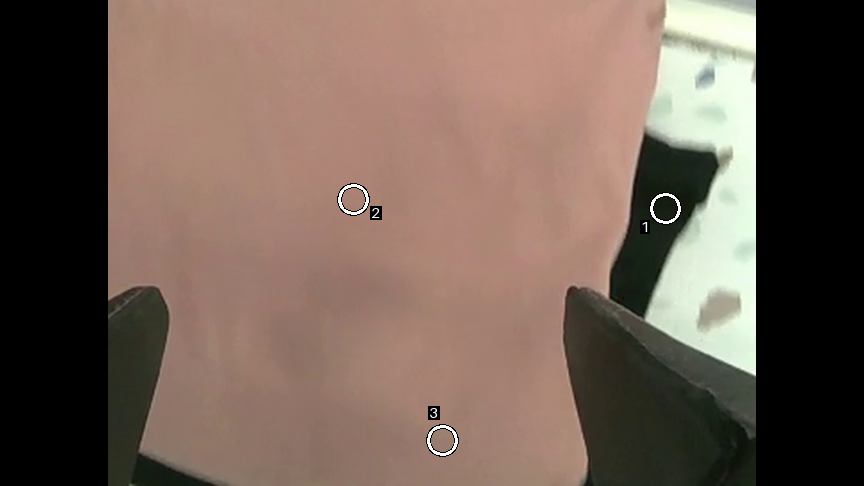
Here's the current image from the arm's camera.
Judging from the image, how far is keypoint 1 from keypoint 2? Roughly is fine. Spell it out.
Twelve centimetres

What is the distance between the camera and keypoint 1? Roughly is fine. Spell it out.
Twenty-eight centimetres

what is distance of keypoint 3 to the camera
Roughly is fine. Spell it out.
Twenty-four centimetres

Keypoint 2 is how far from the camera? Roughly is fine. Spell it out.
Twenty-six centimetres

